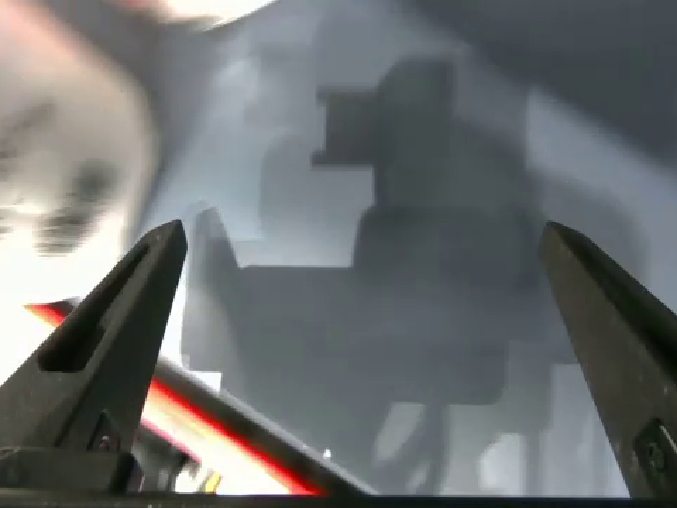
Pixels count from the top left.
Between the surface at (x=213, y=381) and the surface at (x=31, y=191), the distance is 8.4 cm.
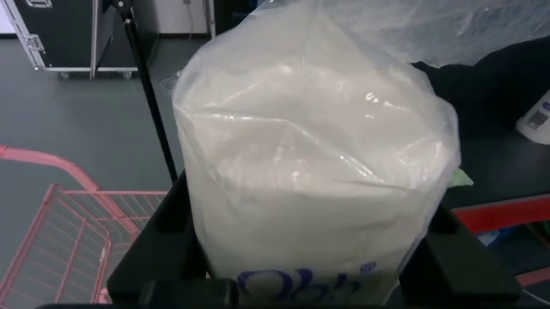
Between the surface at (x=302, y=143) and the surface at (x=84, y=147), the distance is 203.5 cm.
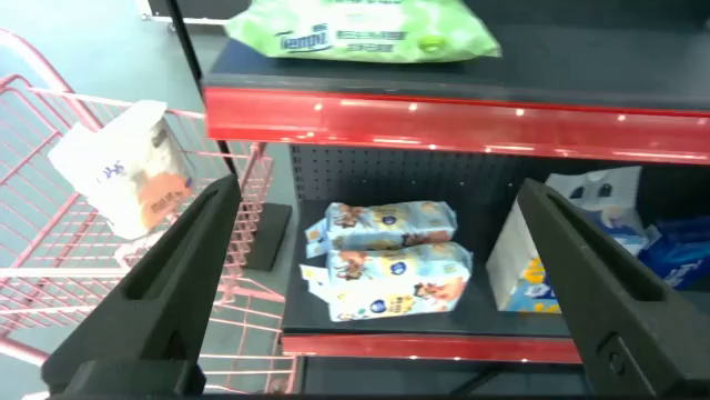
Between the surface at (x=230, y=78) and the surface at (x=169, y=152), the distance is 40.0 cm.
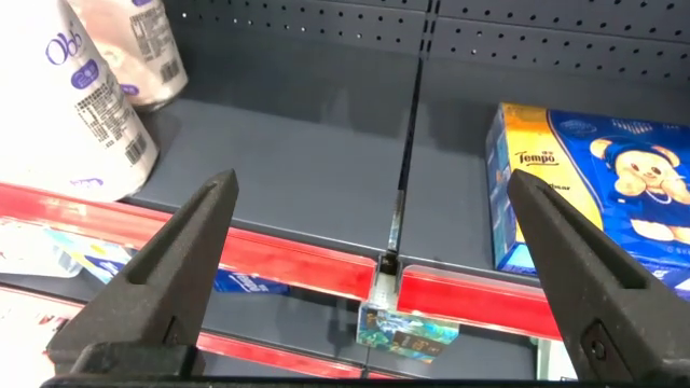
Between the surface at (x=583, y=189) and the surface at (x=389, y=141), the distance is 17.2 cm.
